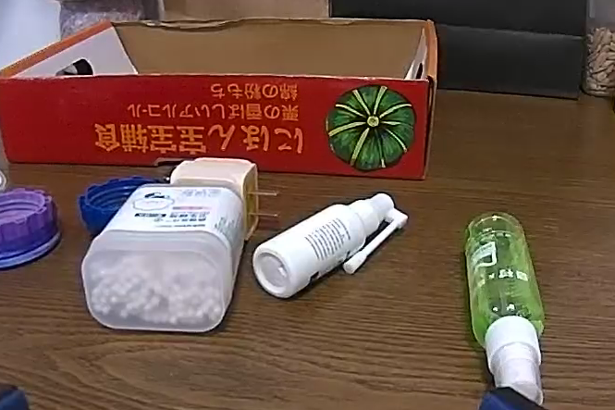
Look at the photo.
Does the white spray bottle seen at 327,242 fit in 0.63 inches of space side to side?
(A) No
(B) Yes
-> A
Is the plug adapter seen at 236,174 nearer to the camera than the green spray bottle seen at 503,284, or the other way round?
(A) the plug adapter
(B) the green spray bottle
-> B
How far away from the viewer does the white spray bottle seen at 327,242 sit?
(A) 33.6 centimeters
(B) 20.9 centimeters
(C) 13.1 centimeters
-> A
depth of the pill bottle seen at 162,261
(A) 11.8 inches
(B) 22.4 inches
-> A
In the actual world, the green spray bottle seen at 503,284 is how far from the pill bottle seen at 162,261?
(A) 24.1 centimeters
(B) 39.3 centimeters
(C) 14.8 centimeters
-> C
